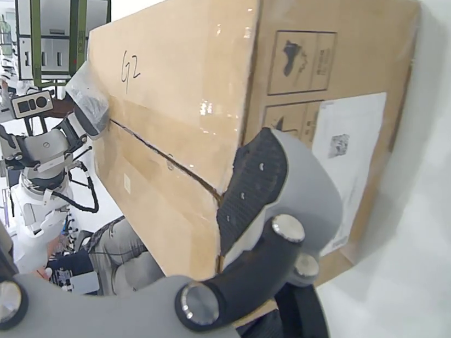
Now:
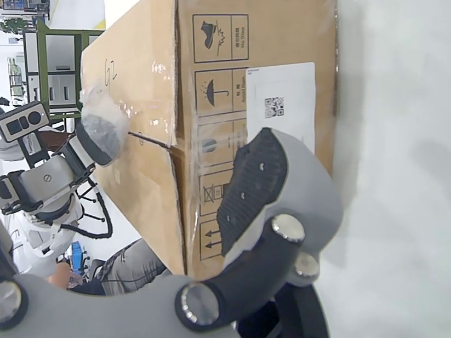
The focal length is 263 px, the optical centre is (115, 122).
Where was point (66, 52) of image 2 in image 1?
[61, 15]
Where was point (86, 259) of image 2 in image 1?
[71, 222]
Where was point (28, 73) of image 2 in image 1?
[19, 34]
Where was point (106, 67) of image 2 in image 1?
[125, 60]
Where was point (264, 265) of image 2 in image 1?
on the gripper
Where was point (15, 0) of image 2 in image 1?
out of view
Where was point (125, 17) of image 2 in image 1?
[162, 7]
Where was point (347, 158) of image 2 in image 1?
[394, 198]
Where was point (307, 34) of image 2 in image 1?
[388, 58]
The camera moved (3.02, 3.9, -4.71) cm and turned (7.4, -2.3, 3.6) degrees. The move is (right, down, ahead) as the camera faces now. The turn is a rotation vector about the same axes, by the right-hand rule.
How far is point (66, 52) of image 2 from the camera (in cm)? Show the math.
Match in image 1: (61, 15)
Lens distortion: small
Without the rotation = (61, 15) rotated by (-7.4, 2.3, -3.6) degrees = (69, 56)
Disparity in y = 56 - 52 = 4 px, too small to triangulate
Estimated depth ≈ 203.2 cm
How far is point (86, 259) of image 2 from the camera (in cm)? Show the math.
Match in image 1: (71, 222)
Lens distortion: small
Without the rotation = (71, 222) rotated by (-7.4, 2.3, -3.6) degrees = (87, 265)
Disparity in y = 265 - 259 = 6 px, too small to triangulate
Estimated depth ≈ 407.0 cm
